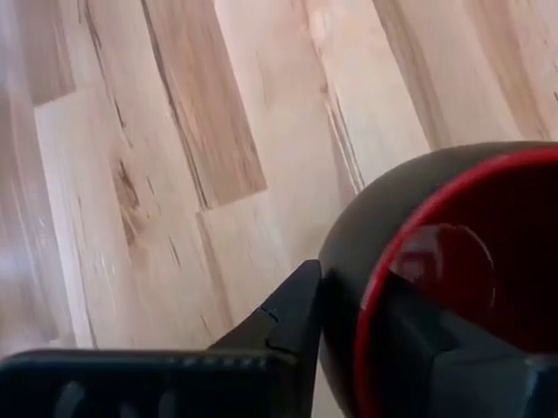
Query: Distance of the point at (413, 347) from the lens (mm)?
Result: Estimated at 63 mm.
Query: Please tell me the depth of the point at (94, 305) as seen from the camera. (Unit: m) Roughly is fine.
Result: 0.22 m.
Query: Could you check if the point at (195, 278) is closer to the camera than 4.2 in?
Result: no
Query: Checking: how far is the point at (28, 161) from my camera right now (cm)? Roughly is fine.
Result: Depth: 25 cm.
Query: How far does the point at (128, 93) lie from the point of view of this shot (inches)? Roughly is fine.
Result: Roughly 9 in.
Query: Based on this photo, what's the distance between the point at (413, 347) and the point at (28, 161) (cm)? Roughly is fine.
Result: Best guess: 27 cm.
